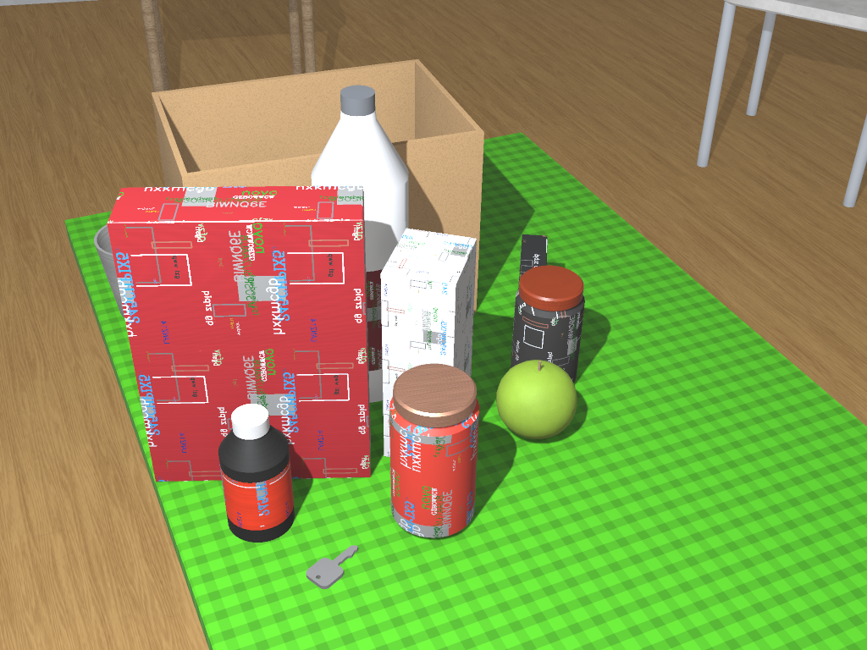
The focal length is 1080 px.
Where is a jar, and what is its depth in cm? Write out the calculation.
Location: (549, 317)
Edges: (543, 359), (554, 266)
Span in pixels = √((554 − 543)² + (359 − 266)²) = 94 px
Real span ≈ 9.2 cm
Distance = focal length × real span / span in pixels = 1080 × 9.2 / 94 = 105.7 cm
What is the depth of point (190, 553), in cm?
91.1
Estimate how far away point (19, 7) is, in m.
3.712
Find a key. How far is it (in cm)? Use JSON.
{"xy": [329, 569], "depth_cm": 89.4}
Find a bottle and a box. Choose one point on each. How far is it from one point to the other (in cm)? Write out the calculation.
Bottle: at (256, 476), depth ≈ 87.8 cm
Box: at (247, 321), depth ≈ 88.0 cm
Offset across the image ≈ 12.7 cm
Depth offset = 88.0 − 87.8 = 0.2 cm
Distance = √(offset across the image² + depth offset²) = √(12.7² + 0.2²) = 12.7 cm
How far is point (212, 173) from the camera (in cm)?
100.1
